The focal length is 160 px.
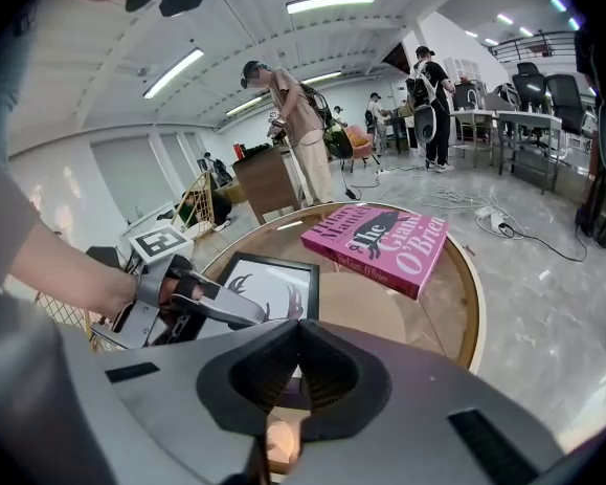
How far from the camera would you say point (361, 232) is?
0.28 metres

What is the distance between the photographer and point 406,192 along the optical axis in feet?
4.54

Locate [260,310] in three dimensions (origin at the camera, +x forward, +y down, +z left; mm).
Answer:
(169, 78, 49)

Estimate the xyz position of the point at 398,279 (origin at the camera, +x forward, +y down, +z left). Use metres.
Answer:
(0.177, 0.045, -0.118)

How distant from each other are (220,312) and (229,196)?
4.27 m

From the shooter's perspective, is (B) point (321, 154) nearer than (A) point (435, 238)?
No

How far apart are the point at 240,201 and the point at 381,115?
3.98 m

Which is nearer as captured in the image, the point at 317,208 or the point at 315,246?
the point at 315,246

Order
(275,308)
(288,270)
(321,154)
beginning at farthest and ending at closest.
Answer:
(321,154) > (288,270) > (275,308)

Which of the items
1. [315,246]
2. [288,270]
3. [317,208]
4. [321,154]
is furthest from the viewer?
[321,154]

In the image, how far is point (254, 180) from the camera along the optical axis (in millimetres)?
1350

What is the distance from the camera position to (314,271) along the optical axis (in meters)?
0.25

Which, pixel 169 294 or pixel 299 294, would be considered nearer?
pixel 169 294

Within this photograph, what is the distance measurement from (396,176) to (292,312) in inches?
89.02

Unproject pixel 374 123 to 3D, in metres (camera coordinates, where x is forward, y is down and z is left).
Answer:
(2.915, -2.705, -1.628)

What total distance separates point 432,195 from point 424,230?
4.737 ft

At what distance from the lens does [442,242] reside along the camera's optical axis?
19.2 centimetres

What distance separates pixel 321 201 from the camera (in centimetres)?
147.4

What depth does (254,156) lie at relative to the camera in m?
1.23

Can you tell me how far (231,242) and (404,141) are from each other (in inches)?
161.92

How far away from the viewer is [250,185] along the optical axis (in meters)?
1.38

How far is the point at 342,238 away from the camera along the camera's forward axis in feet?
0.93

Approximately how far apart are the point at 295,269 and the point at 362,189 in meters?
1.82
